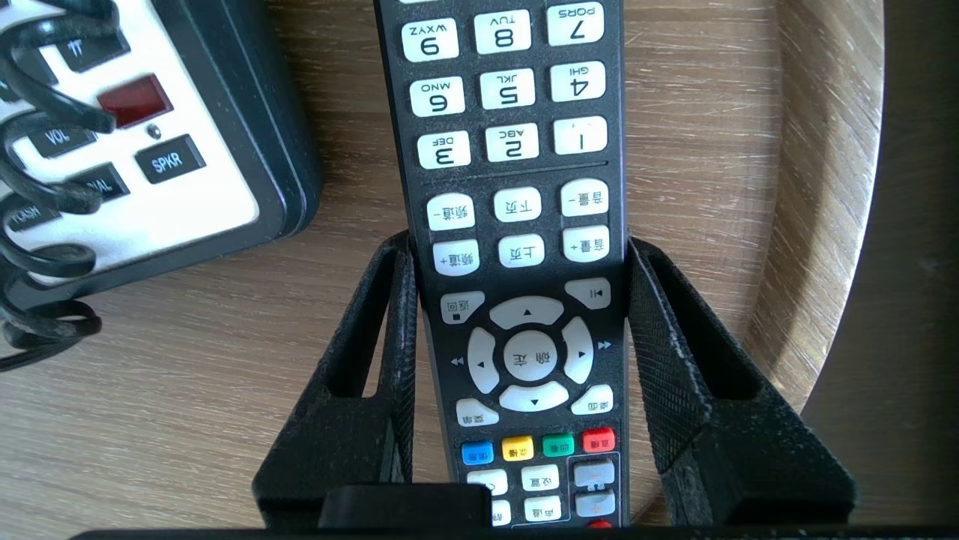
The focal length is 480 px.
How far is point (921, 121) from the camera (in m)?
0.570
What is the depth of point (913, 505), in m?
0.727
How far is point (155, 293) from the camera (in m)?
0.171
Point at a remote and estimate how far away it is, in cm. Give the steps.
Location: (518, 149)
Opposite edges: (417, 265), (623, 260)
Span in the image = sqrt((623 - 417)^2 + (265 - 260)^2) = 206 px
Real span ≈ 5.3 cm
Distance = focal length * real span / span in the image = 480 * 5.3 / 206 = 12.3 cm
